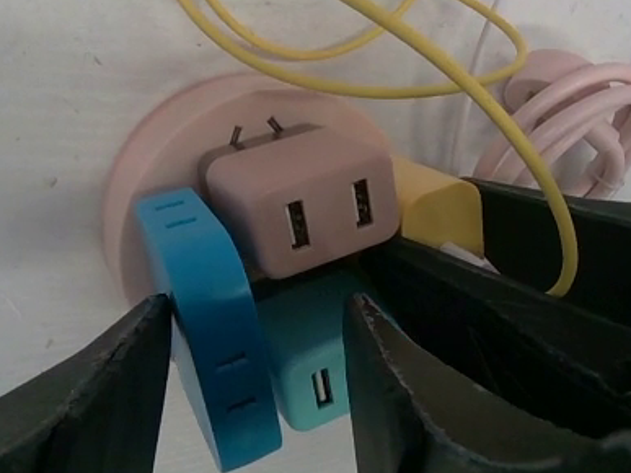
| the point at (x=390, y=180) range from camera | 159mm |
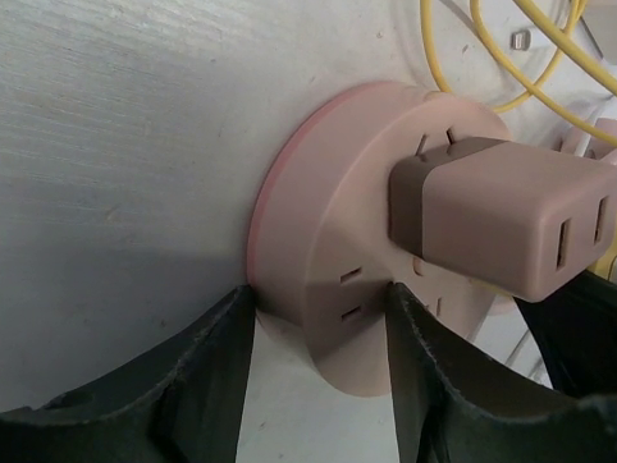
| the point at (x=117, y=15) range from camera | 105mm |
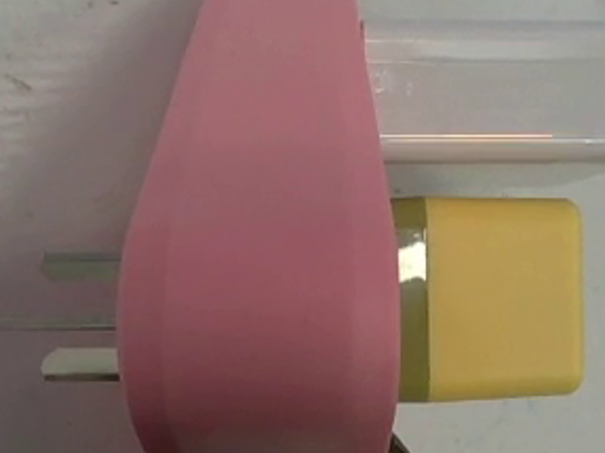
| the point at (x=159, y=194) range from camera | 99mm |
